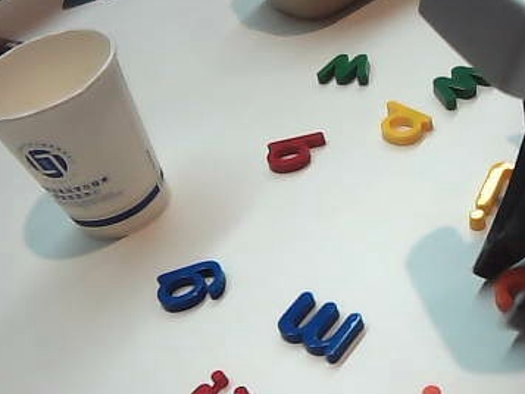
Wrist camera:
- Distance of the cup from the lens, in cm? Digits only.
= 28.5
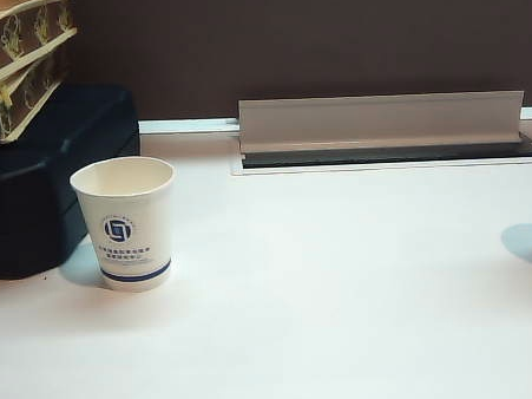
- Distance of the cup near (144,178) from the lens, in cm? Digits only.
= 41.7
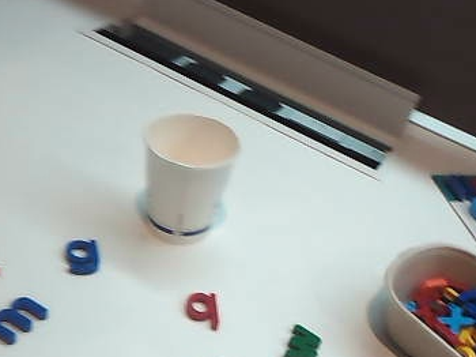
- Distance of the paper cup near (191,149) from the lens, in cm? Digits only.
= 50.2
